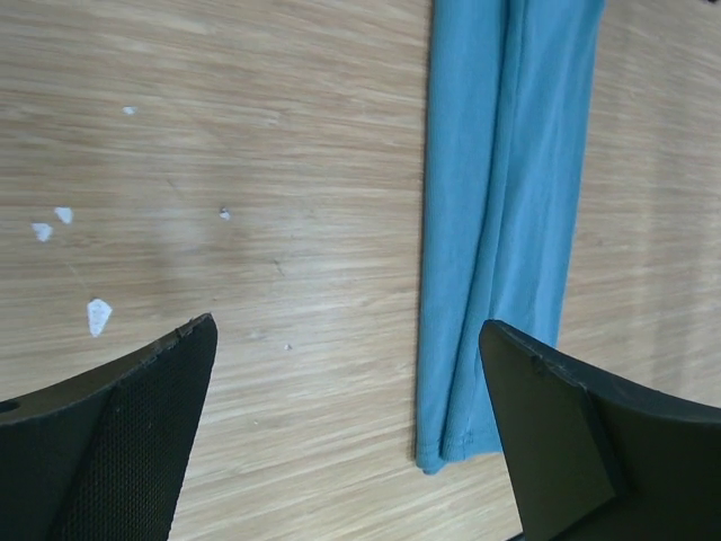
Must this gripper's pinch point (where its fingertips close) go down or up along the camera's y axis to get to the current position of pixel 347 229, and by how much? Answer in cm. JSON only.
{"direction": "up", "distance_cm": 4.3}

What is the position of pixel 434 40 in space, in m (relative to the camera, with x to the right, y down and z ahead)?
(0.042, -0.136, 0.256)

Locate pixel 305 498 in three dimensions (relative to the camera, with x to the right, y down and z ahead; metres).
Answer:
(-0.033, 0.133, 0.259)

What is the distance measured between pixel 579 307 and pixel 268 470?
278 mm

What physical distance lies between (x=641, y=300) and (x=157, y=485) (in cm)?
44.7

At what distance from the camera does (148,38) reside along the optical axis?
187 mm

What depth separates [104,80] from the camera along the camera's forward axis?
18.1cm

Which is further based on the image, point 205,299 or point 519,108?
point 519,108

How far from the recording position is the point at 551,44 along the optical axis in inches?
11.34

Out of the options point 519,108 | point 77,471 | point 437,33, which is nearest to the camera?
point 77,471

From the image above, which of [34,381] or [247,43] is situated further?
[247,43]

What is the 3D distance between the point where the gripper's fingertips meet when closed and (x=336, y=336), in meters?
0.11

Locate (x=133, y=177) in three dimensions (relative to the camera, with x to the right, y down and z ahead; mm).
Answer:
(-100, -42, 192)

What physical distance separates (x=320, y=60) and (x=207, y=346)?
16.2 cm

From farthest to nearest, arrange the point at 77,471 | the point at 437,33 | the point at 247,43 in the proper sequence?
the point at 437,33
the point at 247,43
the point at 77,471

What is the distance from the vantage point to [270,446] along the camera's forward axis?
0.798 ft

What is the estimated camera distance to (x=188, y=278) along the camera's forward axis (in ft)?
0.69

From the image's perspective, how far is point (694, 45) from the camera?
40.4cm

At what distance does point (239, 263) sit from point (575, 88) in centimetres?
26.4

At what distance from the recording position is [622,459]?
72 mm

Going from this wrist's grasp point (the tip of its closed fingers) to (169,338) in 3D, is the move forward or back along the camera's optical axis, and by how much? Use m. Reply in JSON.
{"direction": "back", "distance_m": 0.030}

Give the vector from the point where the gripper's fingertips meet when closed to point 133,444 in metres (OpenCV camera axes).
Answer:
(-0.044, 0.018, -0.058)

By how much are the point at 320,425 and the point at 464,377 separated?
10.0 cm

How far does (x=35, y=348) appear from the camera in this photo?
0.597ft

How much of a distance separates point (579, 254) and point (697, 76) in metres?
0.23

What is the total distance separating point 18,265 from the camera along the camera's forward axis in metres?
0.17

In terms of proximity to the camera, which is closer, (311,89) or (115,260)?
(115,260)
